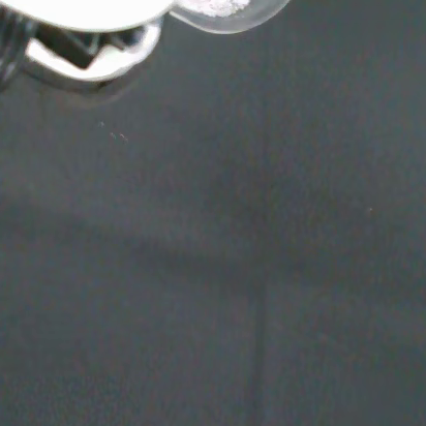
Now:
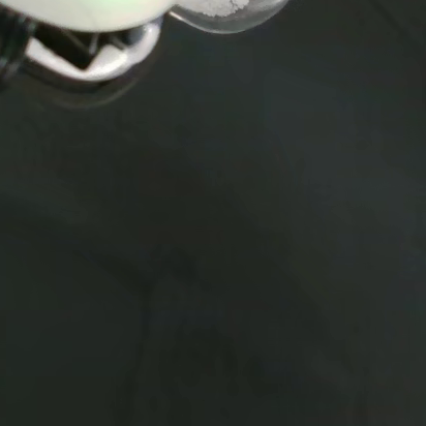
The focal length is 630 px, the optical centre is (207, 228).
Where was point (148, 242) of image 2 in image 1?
[249, 244]
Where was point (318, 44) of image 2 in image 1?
[399, 16]
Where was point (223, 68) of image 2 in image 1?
[298, 62]
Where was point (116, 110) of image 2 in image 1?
[195, 124]
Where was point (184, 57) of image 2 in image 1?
[255, 60]
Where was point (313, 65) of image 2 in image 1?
[397, 37]
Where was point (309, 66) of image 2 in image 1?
[392, 40]
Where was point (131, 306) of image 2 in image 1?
[244, 308]
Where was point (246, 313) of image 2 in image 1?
[369, 300]
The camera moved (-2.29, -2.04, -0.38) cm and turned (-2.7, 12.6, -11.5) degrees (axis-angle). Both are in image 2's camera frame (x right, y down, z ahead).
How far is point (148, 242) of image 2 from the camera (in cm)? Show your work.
In image 1: (249, 244)
Lens distortion: small
Without the rotation = (249, 244) rotated by (2.7, -12.6, 11.5) degrees = (109, 209)
Shift in x = 109 - 148 = -39 px
Pixels from centre = 109 - 207 = -98 px
Depth = (focal length * move right - pixels from centre * move ahead) / shift = (630 * (-2.29) - (-98) * (-0.38)) / (-39) = (-1442.7 - 37.24) / (-39) = -1479.94 / (-39) = 37.9 cm
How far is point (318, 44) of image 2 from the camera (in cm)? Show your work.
In image 1: (399, 16)
Lens distortion: small
Without the rotation = (399, 16) rotated by (2.7, -12.6, 11.5) degrees = (297, 21)
Shift in y = 21 - 44 = -23 px
Pixels from centre = 21 - 228 = -207 px
Depth = (focal length * move down - pixels from centre * move ahead) / shift = (630 * (-2.04) - (-207) * (-0.38)) / (-23) = (-1285.2 - 78.66) / (-23) = -1363.86 / (-23) = 59.3 cm
